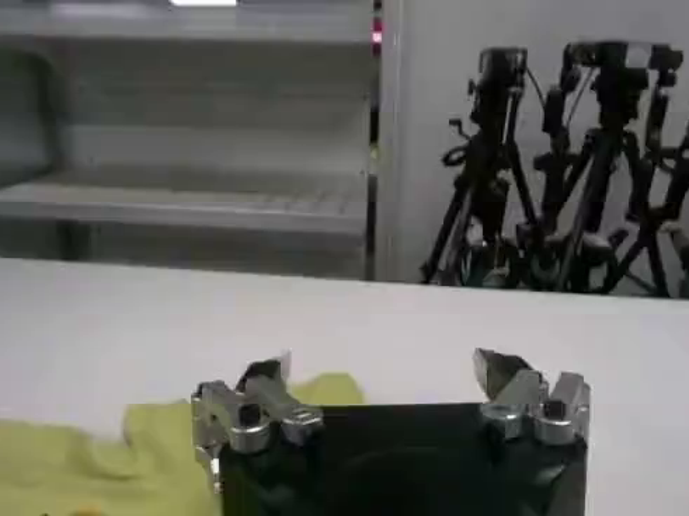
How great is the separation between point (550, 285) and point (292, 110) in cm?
80.6

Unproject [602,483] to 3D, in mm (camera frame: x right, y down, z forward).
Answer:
(149, 130, 254)

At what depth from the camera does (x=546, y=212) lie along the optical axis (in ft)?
3.348

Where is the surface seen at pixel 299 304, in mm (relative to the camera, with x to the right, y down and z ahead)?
(-43, 46, 460)

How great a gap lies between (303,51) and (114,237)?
0.786 m

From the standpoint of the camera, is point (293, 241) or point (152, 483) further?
point (293, 241)

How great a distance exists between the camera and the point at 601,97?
979 mm

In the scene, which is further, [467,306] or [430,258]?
[430,258]

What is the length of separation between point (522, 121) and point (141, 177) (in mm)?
1068

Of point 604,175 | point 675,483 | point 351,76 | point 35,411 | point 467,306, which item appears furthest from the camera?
point 351,76

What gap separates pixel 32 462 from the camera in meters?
0.277

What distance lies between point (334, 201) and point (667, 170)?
84.7 cm

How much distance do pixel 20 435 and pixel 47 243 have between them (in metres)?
1.327

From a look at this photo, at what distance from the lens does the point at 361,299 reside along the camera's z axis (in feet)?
1.553

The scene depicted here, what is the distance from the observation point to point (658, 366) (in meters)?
0.359

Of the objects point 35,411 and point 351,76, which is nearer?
point 35,411

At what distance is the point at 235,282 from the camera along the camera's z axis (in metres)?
0.512

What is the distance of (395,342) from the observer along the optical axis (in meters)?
0.394

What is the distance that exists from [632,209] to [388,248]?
66.8cm

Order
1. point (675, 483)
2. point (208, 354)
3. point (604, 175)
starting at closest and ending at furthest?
point (675, 483) → point (208, 354) → point (604, 175)

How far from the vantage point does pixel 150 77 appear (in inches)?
51.10

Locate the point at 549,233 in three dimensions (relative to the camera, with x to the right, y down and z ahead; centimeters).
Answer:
(46.7, -5.6, 102.8)

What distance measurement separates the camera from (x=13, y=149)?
128.4 centimetres
